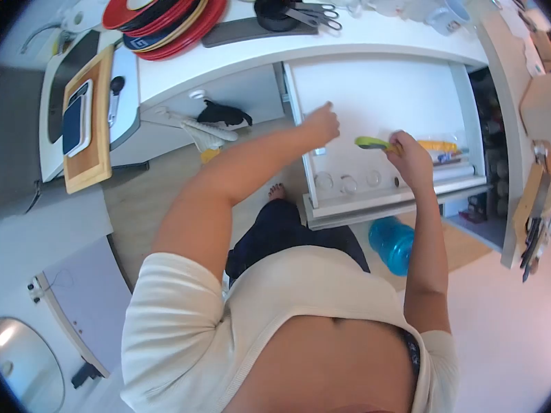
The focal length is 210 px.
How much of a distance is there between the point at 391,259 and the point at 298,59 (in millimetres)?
959

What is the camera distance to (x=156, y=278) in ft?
0.473

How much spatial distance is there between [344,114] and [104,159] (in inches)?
23.49

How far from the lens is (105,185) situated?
3.853ft

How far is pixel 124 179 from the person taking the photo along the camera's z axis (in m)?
1.219

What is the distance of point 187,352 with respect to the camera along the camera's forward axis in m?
0.112

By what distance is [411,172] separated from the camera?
1.009 feet

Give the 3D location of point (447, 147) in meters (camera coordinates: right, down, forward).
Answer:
(0.477, -0.166, 0.428)

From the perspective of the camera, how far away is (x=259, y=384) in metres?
0.117

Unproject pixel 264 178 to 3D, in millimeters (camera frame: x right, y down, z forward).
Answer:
(-16, -41, 306)

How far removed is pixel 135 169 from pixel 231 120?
0.986 metres

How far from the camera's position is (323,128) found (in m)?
0.384

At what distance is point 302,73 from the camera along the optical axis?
0.449 meters

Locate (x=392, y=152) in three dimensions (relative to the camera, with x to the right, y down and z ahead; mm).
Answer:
(224, -106, 353)

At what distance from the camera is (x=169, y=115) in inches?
20.06
